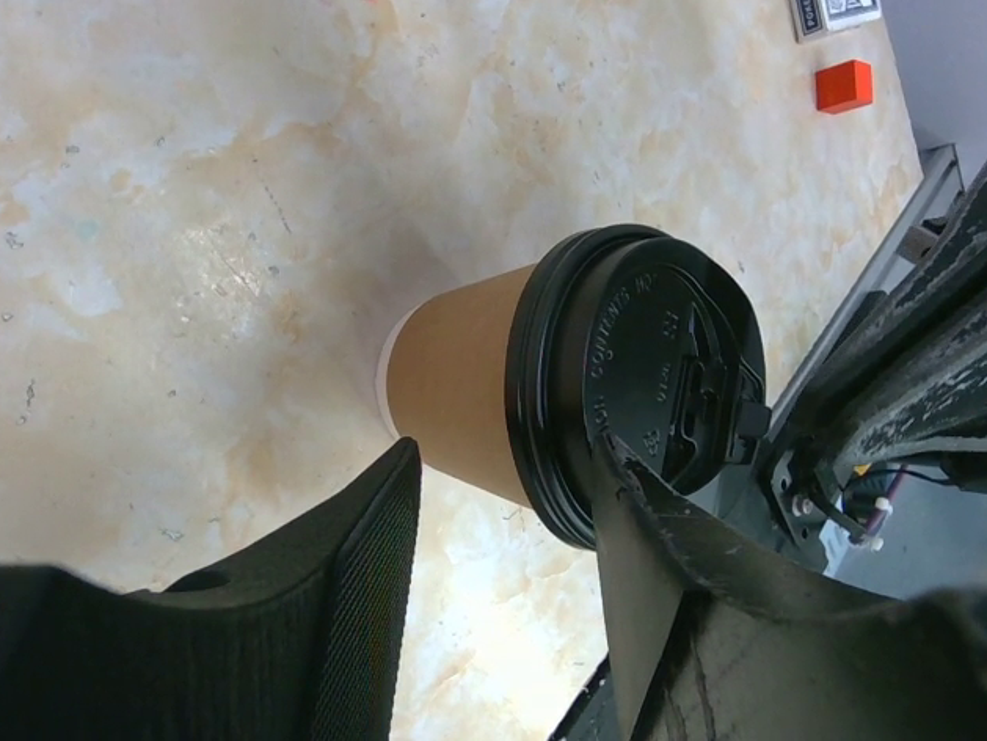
Identify whether the black lid is left or right of the gripper in the image.
A) left
B) right
B
I want to know how far the black lid is from the camera.
A) 264 millimeters
B) 160 millimeters
B
